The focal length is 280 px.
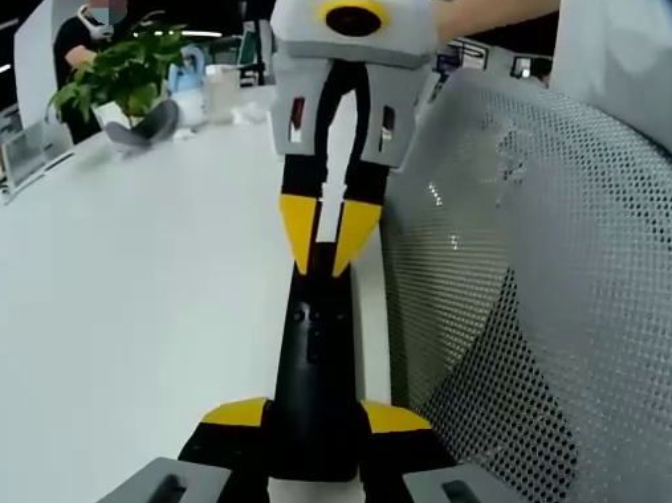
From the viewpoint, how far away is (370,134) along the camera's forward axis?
136 mm

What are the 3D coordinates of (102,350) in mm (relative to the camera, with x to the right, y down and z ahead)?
(-152, 64, 128)

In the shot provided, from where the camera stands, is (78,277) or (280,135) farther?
(78,277)

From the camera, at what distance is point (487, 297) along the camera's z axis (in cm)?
15.3

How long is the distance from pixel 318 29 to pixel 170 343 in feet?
0.62

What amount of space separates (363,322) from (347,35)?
15.2cm

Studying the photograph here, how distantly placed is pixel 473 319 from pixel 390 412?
0.10 metres

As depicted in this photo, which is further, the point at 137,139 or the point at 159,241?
the point at 137,139

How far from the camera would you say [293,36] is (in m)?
0.10

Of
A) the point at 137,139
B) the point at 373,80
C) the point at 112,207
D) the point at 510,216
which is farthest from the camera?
the point at 137,139

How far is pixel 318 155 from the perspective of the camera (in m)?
0.14

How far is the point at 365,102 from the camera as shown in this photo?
137mm

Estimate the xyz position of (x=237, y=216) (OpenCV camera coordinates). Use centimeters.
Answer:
(-9.1, -3.3, 25.0)

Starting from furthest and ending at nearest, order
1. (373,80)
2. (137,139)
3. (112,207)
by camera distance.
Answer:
(137,139), (112,207), (373,80)

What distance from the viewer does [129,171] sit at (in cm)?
36.4

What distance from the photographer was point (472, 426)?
121mm

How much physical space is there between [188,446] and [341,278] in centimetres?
12.2

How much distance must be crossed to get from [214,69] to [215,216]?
16.58 inches

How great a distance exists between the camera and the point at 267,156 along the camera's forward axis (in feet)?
1.23

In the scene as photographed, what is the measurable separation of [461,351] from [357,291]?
0.258 ft

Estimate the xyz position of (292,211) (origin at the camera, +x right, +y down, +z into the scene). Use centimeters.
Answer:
(-2.3, -2.1, 14.7)

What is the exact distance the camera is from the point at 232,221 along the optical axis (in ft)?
0.80

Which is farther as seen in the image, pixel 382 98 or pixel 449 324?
pixel 449 324
